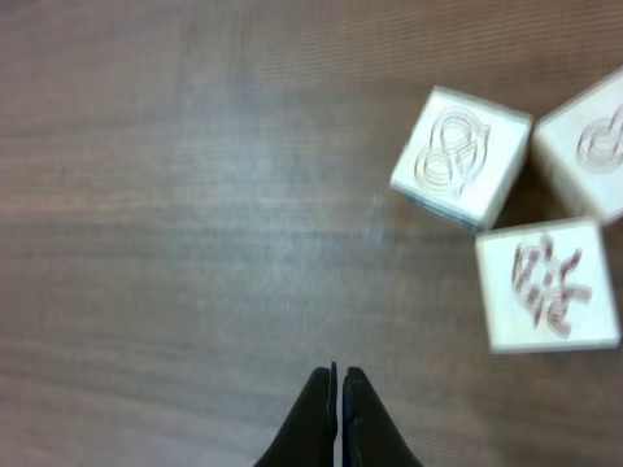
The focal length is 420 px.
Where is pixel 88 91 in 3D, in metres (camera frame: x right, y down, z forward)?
(-0.121, -0.078, 0.237)

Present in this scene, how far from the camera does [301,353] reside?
6.38 inches

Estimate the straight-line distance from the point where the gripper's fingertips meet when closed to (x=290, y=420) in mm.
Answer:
28

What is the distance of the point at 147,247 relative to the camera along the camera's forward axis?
204mm

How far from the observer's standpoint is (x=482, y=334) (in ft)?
0.44

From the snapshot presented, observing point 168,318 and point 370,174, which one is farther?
point 168,318

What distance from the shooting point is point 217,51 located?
199 millimetres

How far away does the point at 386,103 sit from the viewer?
15.9 cm

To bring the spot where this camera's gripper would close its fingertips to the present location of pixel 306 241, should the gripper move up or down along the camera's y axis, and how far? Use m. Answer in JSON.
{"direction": "up", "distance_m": 0.031}

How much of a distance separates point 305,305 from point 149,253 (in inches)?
3.34

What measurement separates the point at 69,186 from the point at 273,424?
6.60 inches

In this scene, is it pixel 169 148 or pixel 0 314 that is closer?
pixel 169 148

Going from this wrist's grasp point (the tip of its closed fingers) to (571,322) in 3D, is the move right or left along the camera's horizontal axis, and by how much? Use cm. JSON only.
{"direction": "right", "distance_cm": 5.7}

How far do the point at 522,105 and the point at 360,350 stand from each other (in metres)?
0.10

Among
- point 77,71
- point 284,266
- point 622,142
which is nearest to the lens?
point 622,142

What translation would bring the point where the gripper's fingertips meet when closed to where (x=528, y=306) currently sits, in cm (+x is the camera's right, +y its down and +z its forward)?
(4.9, -1.6, 0.8)

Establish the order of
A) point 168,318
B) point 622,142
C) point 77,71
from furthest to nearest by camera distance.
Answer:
point 77,71
point 168,318
point 622,142

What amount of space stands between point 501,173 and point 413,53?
71 mm

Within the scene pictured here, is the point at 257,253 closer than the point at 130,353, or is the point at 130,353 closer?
the point at 257,253

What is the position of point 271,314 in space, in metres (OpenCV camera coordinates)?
(-0.015, 0.032, 0.170)

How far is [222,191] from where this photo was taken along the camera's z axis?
188mm

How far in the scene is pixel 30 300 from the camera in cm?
23.6

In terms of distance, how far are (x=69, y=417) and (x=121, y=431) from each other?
3.5 centimetres

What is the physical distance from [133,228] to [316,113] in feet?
0.35

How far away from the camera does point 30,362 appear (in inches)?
9.03

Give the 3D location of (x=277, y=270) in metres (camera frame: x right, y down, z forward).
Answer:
(-0.013, 0.015, 0.171)

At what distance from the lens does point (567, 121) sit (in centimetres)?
10.4
